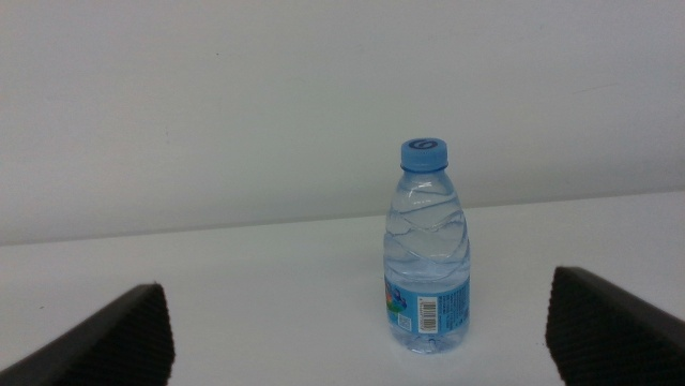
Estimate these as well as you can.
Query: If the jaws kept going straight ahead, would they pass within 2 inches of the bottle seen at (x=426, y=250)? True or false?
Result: False
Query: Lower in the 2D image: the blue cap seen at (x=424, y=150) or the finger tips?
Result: In the 2D image, the finger tips appear lower than the blue cap seen at (x=424, y=150).
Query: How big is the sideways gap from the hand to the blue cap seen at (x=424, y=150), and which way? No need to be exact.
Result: 2 inches right, approximately.
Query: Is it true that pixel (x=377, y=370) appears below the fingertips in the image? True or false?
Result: True.
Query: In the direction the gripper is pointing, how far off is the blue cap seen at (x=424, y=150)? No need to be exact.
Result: About 8 inches, forward only.
